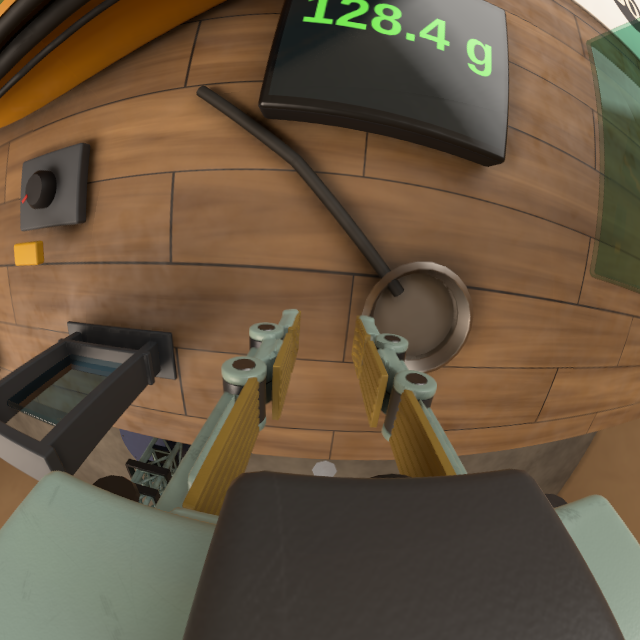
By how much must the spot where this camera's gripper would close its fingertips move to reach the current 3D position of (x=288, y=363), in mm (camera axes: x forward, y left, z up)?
(-39, 23, -7)

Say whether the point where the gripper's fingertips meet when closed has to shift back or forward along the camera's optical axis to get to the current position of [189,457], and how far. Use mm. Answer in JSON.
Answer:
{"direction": "back", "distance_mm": 120}

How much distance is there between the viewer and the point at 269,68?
0.583 feet

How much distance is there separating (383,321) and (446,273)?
76 mm

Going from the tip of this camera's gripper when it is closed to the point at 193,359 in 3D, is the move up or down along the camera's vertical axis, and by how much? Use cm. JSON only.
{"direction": "down", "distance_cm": 2.5}

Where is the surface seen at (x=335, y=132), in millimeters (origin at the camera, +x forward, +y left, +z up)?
(228, -14, 166)

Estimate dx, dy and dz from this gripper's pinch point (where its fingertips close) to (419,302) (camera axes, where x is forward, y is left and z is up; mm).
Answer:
(70, -91, 34)

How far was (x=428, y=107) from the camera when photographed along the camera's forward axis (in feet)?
0.620

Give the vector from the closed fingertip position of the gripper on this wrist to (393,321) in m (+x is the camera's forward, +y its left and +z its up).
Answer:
(0.076, -0.066, 0.016)

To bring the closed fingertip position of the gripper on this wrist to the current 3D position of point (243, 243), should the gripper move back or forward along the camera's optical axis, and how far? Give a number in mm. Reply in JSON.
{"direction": "forward", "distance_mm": 55}

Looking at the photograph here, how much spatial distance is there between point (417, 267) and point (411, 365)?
0.097m

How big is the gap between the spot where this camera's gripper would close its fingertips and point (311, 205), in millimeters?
127

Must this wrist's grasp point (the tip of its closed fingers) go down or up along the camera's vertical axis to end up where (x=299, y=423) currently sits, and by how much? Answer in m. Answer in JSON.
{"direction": "down", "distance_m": 0.100}

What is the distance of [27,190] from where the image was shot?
0.190 m

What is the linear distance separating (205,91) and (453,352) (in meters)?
0.342

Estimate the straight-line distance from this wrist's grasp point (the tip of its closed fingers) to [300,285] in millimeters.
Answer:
87

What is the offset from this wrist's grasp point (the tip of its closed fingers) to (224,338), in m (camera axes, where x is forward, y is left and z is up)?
(0.084, 0.101, -0.001)

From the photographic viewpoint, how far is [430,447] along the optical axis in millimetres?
91

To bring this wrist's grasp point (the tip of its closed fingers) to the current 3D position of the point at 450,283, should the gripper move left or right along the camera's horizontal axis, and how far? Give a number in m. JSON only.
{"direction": "right", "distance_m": 0.116}

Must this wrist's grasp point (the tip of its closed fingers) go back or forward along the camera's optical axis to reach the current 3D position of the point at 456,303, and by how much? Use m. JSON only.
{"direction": "forward", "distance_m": 0.061}
